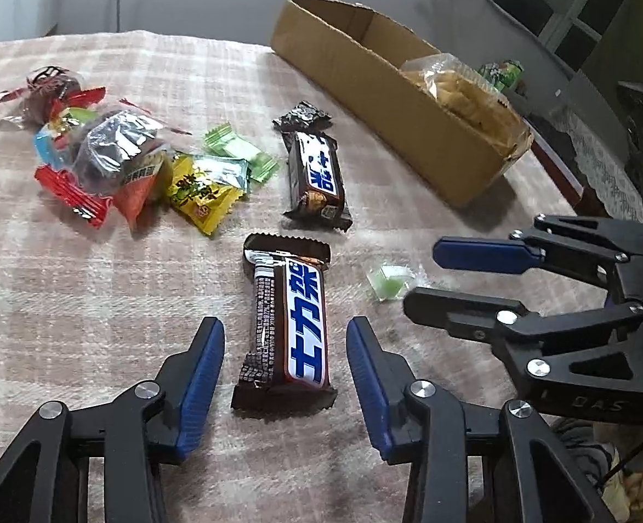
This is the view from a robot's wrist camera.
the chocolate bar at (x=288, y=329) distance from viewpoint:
12.3 centimeters
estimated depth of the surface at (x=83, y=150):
12.0 centimeters
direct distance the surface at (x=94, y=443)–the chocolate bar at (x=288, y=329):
7.9 centimeters
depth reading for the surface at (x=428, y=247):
21.2 centimeters
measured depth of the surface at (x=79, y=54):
18.8 centimeters
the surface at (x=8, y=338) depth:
8.8 centimeters
